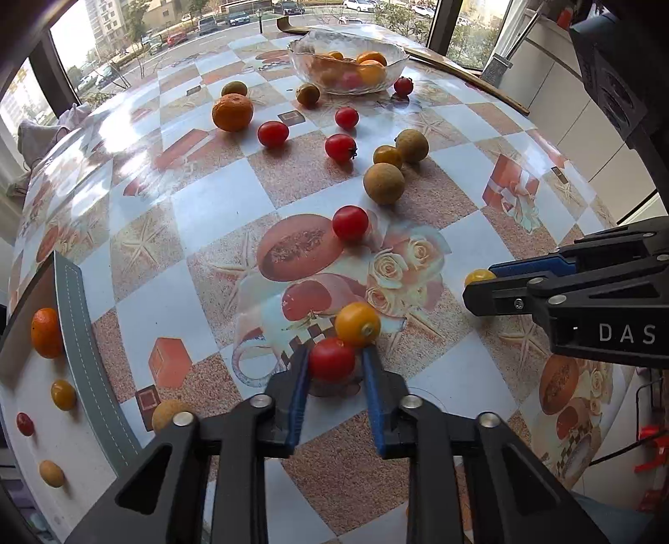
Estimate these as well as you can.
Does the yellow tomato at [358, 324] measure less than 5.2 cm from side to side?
yes

